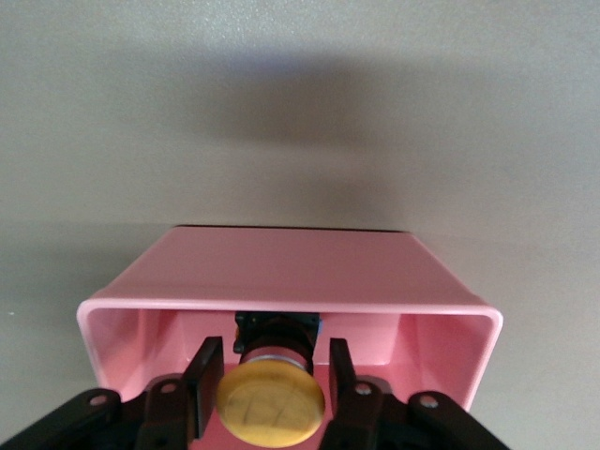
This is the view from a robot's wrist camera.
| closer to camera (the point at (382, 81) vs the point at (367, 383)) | the point at (367, 383) |
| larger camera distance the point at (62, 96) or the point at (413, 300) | the point at (62, 96) |
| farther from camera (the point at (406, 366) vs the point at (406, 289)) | the point at (406, 366) |
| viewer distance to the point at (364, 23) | 146 millimeters |
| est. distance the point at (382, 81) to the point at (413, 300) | 94 millimeters |
